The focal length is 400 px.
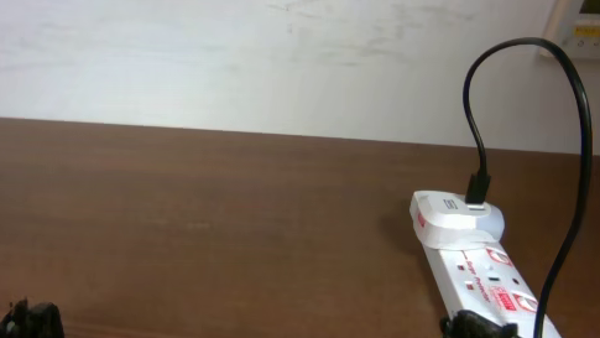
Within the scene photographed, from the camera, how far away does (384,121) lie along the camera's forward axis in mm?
625

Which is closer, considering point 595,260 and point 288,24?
point 595,260

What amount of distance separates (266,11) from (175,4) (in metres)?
0.13

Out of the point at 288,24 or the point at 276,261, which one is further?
the point at 288,24

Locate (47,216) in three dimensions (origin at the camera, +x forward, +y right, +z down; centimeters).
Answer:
(39.3, -26.4, 4.9)

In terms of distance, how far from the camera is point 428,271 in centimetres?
37.6

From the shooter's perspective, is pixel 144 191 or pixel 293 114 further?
pixel 293 114

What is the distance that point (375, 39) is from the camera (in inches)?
22.37

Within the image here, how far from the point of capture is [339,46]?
1.877 feet

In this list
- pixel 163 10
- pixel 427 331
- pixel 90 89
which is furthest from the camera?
pixel 90 89

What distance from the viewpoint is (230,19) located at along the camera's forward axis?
21.71 inches

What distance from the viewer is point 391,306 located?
0.33 meters

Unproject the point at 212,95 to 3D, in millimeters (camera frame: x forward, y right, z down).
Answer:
(601, -134, -110)

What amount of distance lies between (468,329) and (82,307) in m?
0.30

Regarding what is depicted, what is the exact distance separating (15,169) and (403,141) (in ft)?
1.79

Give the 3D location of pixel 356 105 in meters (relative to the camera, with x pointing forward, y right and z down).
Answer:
(0.612, 0.083, -0.094)

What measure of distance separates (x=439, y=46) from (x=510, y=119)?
0.16 meters

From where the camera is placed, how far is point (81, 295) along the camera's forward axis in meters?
0.31

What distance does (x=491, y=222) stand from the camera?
1.186 feet

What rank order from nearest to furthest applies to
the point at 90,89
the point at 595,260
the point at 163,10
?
the point at 595,260
the point at 163,10
the point at 90,89

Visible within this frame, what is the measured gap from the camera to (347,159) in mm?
573

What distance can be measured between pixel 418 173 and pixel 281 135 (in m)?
0.21

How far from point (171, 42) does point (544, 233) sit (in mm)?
521
